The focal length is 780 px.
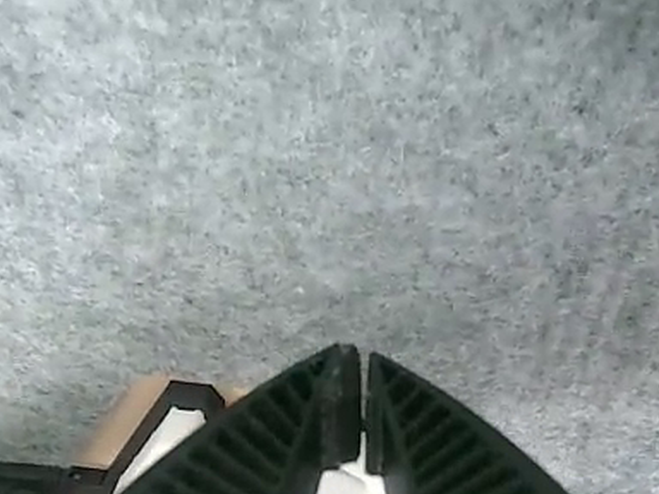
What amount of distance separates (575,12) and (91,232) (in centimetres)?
13.5

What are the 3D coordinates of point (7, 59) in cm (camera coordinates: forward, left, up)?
(18.6, 7.4, 4.3)

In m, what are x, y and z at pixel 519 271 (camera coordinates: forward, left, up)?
(0.195, -0.048, -0.006)

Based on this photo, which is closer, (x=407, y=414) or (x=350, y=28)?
(x=407, y=414)

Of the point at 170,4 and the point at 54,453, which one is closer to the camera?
the point at 170,4

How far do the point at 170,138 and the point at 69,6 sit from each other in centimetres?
3.6

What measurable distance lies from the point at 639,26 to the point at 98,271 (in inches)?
6.01

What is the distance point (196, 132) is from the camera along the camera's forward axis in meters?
0.188

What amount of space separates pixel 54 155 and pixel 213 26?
5.8 centimetres

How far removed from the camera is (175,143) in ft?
0.626

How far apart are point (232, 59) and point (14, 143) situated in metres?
0.064

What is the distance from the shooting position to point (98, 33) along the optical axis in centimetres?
17.7

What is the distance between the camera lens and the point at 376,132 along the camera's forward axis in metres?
0.178

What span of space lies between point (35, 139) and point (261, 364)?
0.087 meters

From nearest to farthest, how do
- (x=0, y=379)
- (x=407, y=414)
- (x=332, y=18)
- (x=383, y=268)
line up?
(x=407, y=414)
(x=332, y=18)
(x=383, y=268)
(x=0, y=379)

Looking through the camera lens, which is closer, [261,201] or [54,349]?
[261,201]

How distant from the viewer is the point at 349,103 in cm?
17.5

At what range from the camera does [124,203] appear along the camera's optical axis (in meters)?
0.205

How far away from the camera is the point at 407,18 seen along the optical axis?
0.528ft

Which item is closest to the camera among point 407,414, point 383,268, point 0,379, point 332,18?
point 407,414

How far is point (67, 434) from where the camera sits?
27.1 cm

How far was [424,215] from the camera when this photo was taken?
189 mm

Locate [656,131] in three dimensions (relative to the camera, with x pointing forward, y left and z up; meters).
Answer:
(0.166, -0.072, 0.025)
